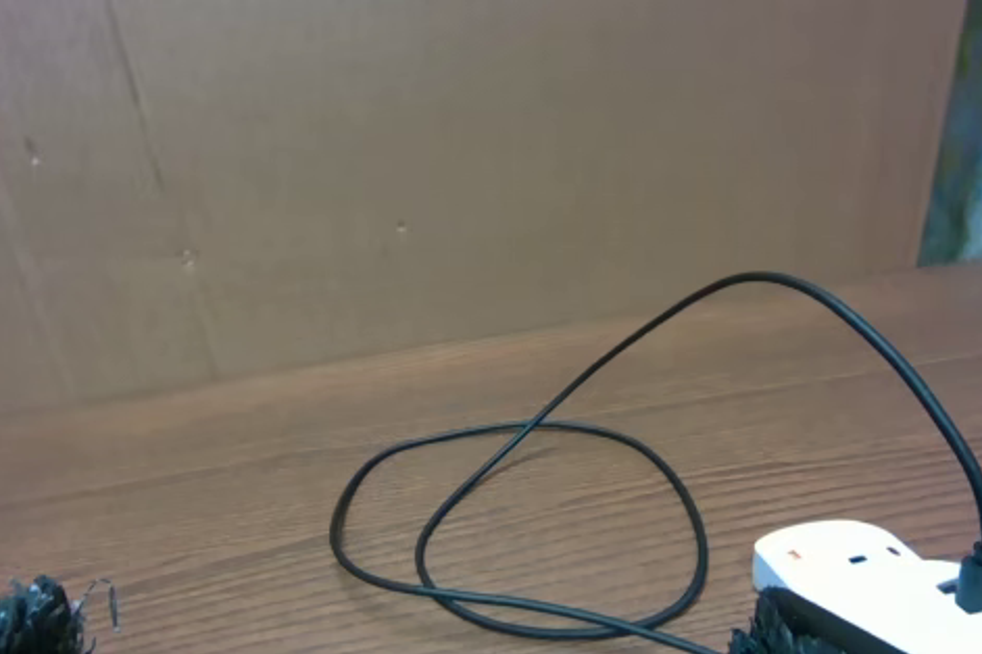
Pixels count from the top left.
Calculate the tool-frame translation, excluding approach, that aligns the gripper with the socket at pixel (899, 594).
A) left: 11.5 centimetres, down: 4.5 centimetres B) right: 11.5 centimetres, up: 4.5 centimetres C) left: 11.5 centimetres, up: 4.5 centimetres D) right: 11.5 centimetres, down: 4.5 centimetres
D)
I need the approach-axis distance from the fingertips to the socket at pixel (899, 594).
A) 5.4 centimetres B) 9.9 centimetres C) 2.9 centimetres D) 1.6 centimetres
A)
